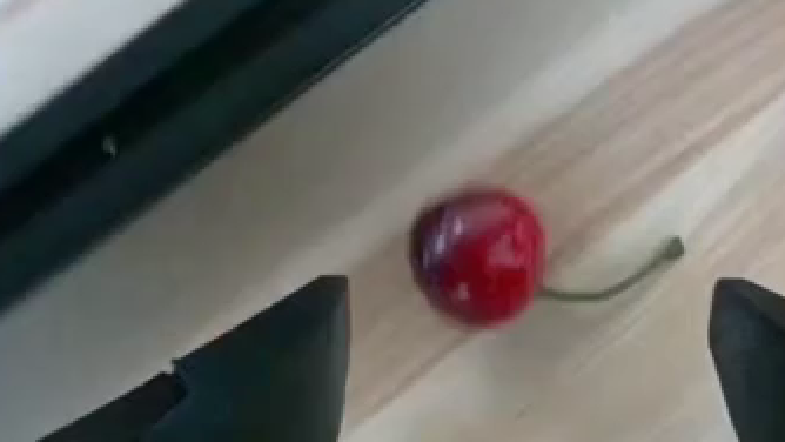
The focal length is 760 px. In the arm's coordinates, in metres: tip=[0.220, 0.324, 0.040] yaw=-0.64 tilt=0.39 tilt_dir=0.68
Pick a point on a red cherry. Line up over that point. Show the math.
Red cherry: at (478, 257)
Spot straight below the gripper: (515, 295)
Error right in the picture ≈ -0.006 m
Error up in the picture ≈ 0.007 m
Picture right, in the arm's axes = (cos(yaw), sin(yaw)) = (cos(-0.64), sin(-0.64)) = (0.802, -0.597)
Picture up, in the arm's axes = (-sin(yaw), cos(yaw)) = (0.597, 0.802)
Move = error right · picture right + error up · picture up = -0.006 · (0.802, -0.597) + 0.007 · (0.597, 0.802) = (-0.001, 0.009) m
New position = tip + move = (0.220, 0.324) + (-0.001, 0.009) = (0.219, 0.333) m
Distance to move = √((-0.001)² + 0.009²) = 0.009 m
Lined up to begin with (within 0.02 m)? 0.009 < 0.02, so yes
